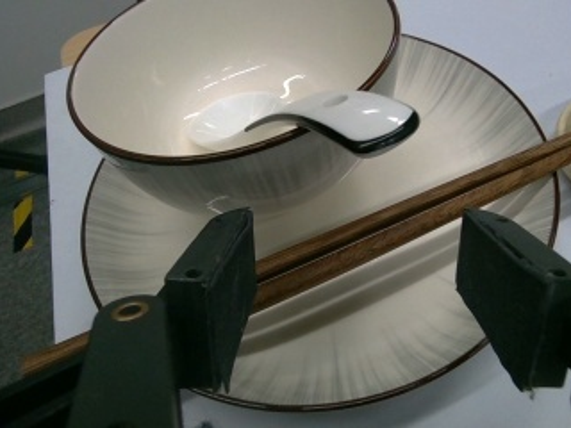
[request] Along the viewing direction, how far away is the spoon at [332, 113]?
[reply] around 8.7 cm
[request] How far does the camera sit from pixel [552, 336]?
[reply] around 6.2 cm
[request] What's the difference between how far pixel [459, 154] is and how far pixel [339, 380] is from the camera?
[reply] around 5.1 cm
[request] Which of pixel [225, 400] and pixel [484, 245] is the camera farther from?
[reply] pixel [225, 400]
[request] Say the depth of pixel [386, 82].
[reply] around 11.9 cm
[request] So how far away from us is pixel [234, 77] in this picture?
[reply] around 18.1 cm
